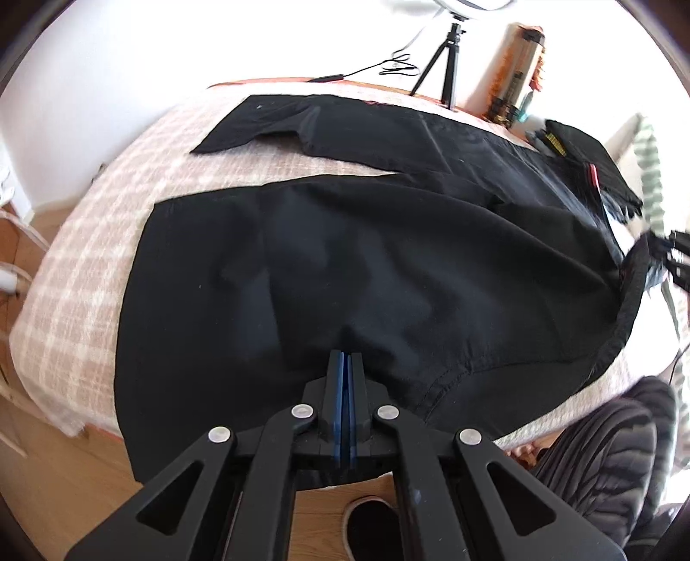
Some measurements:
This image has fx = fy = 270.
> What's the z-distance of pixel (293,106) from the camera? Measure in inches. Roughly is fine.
It's about 11 inches away.
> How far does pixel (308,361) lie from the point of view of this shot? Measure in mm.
121 millimetres or so.
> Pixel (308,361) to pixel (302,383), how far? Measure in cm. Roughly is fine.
approx 1 centimetre
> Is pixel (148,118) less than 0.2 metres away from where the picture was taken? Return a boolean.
False
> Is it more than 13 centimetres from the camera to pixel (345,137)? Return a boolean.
True
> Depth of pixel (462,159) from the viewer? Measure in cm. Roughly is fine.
About 27 centimetres from the camera.
